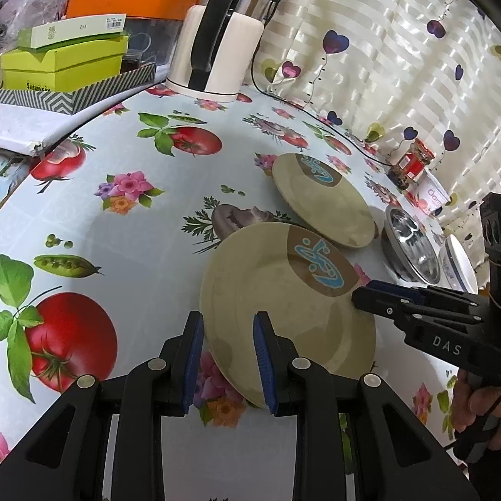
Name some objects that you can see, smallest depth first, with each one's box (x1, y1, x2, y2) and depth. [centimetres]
beige plate: [200, 222, 376, 407]; 18.0 cm
beige plate: [272, 153, 375, 248]; 27.0 cm
metal bowl: [381, 205, 441, 285]; 28.5 cm
glass jar: [389, 139, 435, 189]; 37.6 cm

